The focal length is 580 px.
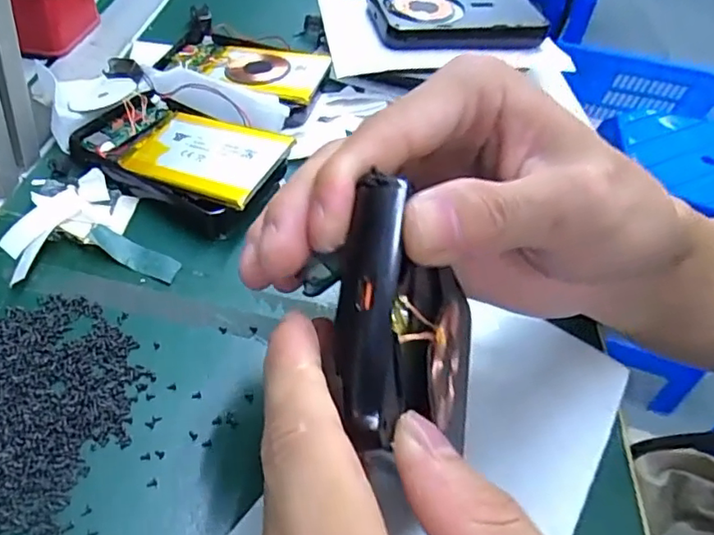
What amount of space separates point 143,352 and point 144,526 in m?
0.071

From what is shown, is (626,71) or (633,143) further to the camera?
(626,71)

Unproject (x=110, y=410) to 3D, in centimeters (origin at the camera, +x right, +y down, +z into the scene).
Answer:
(-9.5, 5.6, 20.7)

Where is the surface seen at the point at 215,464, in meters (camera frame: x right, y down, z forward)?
(-0.053, 0.073, 0.207)

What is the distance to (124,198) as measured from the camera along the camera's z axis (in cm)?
28.8

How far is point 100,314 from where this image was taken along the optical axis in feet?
0.772

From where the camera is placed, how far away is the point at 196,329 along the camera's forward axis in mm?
244

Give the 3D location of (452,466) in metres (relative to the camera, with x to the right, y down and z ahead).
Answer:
(0.019, 0.043, 0.133)

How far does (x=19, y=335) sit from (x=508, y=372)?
8.19 inches

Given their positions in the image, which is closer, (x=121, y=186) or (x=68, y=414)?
(x=68, y=414)

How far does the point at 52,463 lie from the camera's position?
0.187 meters

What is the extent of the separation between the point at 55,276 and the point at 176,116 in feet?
0.410

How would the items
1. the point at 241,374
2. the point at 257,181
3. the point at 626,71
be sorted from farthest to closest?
the point at 626,71, the point at 257,181, the point at 241,374

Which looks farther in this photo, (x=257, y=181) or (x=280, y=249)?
(x=257, y=181)

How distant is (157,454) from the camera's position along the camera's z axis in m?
0.202

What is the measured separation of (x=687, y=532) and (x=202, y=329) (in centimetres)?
34.0

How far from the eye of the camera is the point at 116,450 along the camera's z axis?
0.651 feet

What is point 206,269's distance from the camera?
0.881ft

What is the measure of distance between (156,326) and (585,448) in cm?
18.3

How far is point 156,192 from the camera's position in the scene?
0.282 metres

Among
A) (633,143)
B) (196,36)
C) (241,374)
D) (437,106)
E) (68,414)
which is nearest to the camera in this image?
(437,106)

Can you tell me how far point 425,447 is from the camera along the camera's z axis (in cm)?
13.6

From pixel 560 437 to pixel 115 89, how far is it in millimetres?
292
